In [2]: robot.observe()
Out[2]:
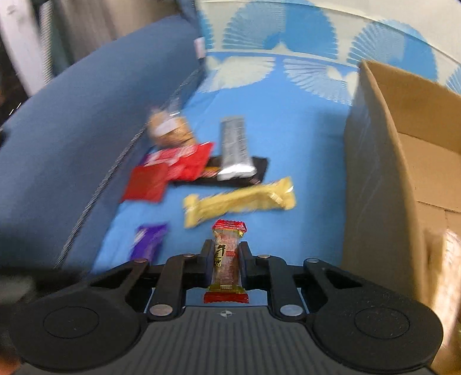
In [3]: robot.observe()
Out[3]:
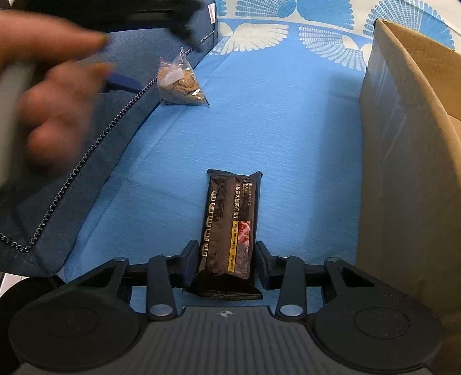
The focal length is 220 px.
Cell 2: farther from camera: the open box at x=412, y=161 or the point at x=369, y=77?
The open box at x=412, y=161 is the farther one.
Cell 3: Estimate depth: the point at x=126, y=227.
19.7 centimeters or so.
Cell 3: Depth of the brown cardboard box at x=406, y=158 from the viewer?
Around 10.2 centimeters.
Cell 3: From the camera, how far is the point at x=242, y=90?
Roughly 30.1 centimeters from the viewpoint.
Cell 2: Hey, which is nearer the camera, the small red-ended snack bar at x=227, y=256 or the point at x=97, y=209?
That's the small red-ended snack bar at x=227, y=256.
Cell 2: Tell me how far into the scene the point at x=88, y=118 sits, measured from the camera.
That's 21.7 centimeters.
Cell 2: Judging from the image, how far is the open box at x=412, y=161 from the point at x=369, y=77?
Straight line: 14.2 centimeters.
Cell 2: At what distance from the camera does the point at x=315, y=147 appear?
That's 29.9 centimeters.
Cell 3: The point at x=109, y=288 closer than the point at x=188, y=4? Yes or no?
yes
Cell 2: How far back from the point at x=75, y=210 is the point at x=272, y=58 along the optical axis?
The point at x=272, y=58 sits 25.1 centimeters further back.
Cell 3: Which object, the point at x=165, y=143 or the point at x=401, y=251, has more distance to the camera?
That's the point at x=165, y=143.
